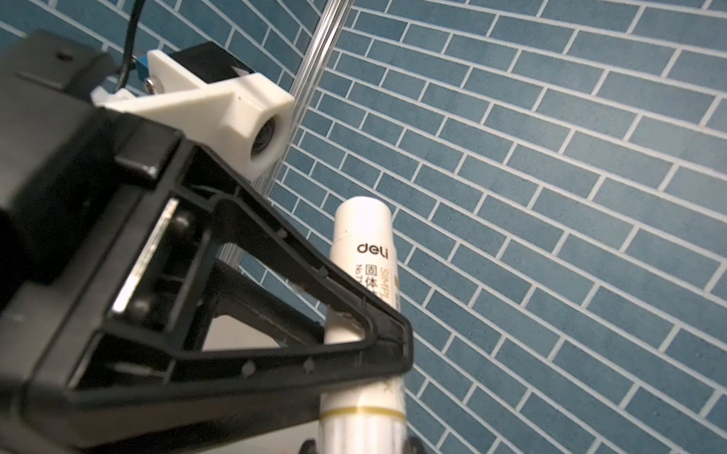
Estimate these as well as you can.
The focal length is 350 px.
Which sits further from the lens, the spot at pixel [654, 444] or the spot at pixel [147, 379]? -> the spot at pixel [654, 444]
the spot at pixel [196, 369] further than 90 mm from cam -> no
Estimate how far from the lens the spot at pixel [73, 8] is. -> 461 mm
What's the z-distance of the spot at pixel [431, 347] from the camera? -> 567 mm
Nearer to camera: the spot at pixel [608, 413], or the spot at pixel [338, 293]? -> the spot at pixel [338, 293]
